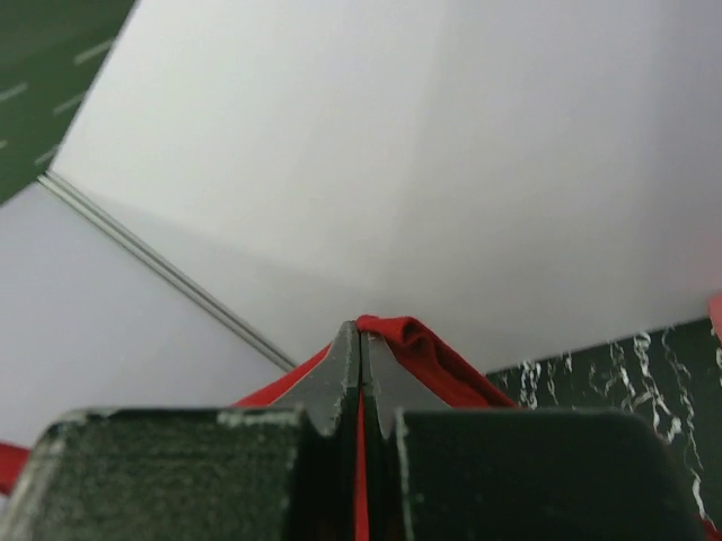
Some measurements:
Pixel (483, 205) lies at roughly sixty-eight centimetres from the camera.
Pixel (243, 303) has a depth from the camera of one hundred four centimetres.
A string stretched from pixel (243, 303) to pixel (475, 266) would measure fifty-five centimetres.
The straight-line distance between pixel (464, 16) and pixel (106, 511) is fifty-nine centimetres.
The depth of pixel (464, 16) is fifty-one centimetres.
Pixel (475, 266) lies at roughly seventy-seven centimetres from the camera.
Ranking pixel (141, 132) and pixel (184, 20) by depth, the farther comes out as pixel (141, 132).
